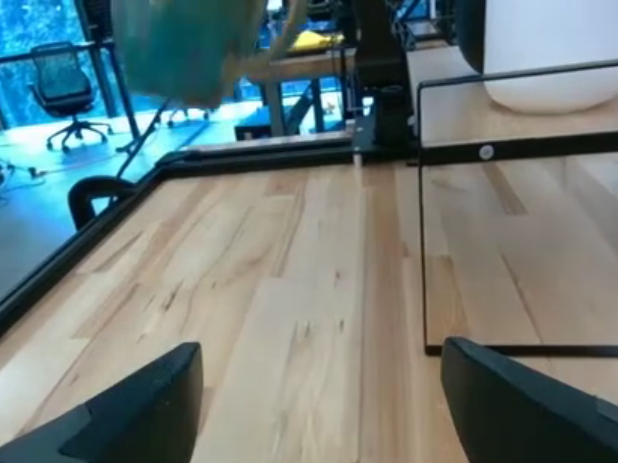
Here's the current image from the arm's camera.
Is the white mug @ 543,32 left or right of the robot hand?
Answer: right
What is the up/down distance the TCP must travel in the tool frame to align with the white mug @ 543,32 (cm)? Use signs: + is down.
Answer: -9.2
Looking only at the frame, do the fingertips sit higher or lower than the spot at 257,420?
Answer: higher
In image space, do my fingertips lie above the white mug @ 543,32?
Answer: no
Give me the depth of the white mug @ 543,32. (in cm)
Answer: 27.6
